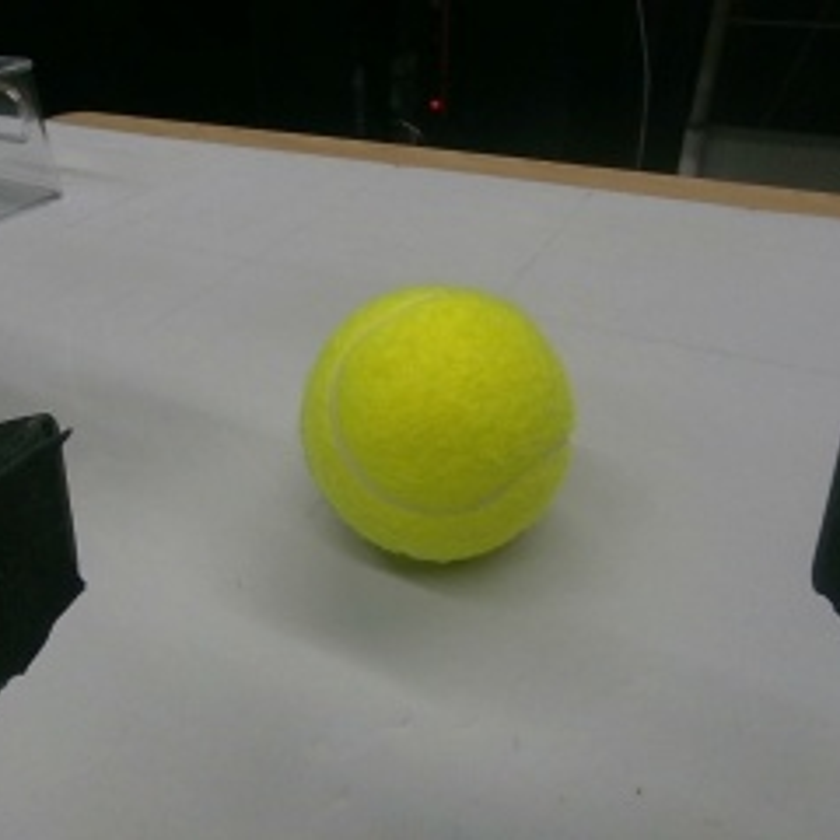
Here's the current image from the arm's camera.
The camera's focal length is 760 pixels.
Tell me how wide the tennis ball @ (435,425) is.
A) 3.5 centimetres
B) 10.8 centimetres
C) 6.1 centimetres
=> C)
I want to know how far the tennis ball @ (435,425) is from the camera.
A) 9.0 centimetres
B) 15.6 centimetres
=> B)
